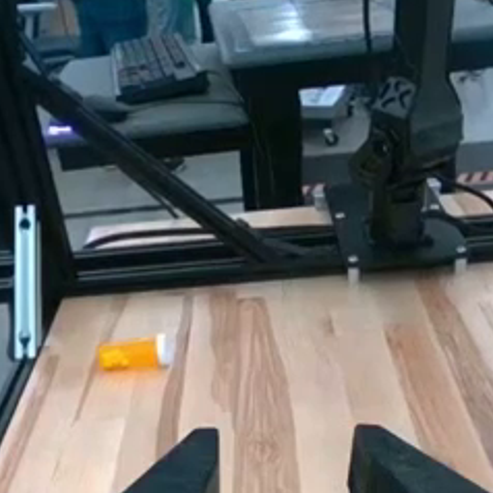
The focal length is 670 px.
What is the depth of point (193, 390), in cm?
56.5
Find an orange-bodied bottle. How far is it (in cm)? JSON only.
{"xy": [148, 351], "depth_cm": 59.7}
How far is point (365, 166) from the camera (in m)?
0.662
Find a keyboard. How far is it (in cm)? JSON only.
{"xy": [158, 71], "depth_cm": 117.9}
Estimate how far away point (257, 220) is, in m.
0.827
